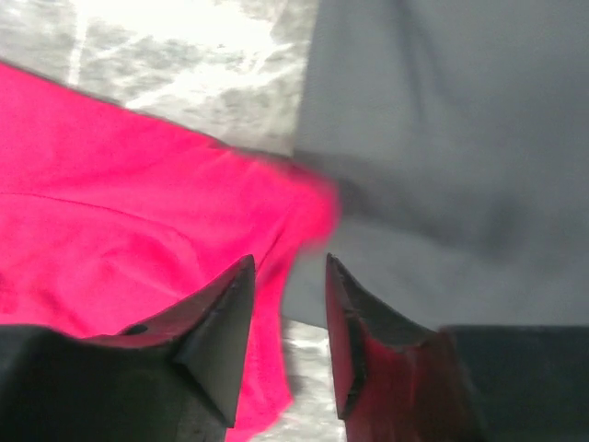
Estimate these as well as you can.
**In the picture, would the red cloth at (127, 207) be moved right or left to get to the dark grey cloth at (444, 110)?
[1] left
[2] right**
2

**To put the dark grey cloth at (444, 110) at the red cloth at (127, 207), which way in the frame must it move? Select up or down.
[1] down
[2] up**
1

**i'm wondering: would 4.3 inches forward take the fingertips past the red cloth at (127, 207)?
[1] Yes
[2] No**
1

